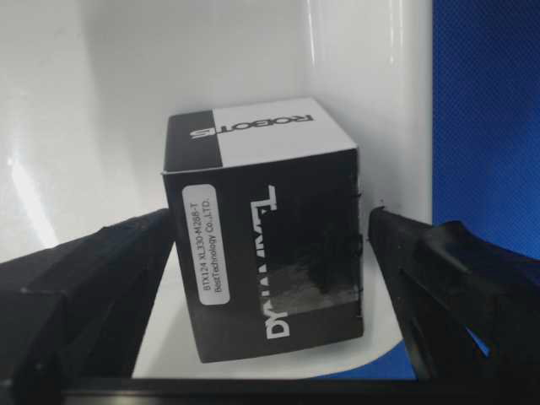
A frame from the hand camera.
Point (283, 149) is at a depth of 134 millimeters.
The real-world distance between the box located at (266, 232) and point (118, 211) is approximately 72 millimeters.
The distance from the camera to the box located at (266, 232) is 135 millimeters.
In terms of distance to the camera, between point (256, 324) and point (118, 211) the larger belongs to point (118, 211).
